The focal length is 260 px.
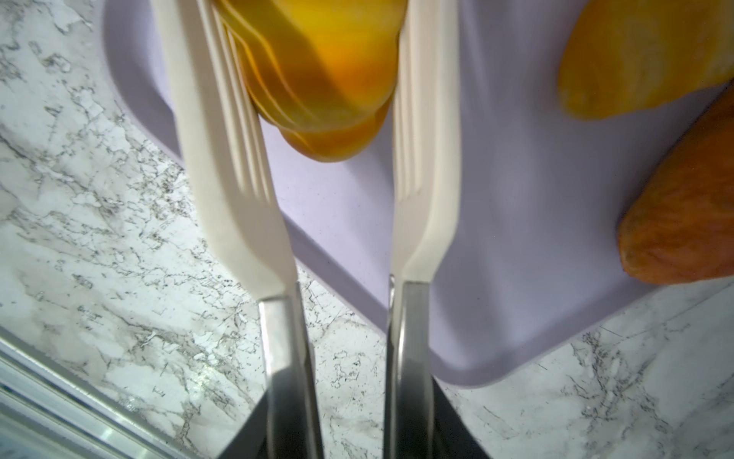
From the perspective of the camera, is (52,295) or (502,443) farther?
(502,443)

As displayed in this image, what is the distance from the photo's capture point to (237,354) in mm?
176

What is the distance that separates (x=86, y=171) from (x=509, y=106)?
0.659 ft

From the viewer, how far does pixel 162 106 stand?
110 mm

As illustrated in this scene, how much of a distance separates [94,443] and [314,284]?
24.1cm

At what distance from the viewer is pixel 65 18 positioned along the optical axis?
0.100 m

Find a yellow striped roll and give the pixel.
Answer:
[317, 71]

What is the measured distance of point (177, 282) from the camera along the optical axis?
151 mm

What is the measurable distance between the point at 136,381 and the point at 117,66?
7.72 inches

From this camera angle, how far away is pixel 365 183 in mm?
127

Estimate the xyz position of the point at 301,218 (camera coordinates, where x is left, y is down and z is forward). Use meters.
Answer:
(0.028, -0.001, 0.134)

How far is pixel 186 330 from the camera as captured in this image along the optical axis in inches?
6.54

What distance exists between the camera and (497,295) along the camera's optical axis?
0.159m

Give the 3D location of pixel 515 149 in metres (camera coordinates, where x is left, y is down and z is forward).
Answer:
(-0.076, -0.032, 0.122)

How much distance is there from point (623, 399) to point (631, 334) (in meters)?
0.076

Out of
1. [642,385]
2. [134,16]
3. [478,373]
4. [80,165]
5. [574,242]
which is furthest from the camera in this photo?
[642,385]

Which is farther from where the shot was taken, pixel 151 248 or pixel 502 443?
pixel 502 443

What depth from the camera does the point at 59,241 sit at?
138 millimetres
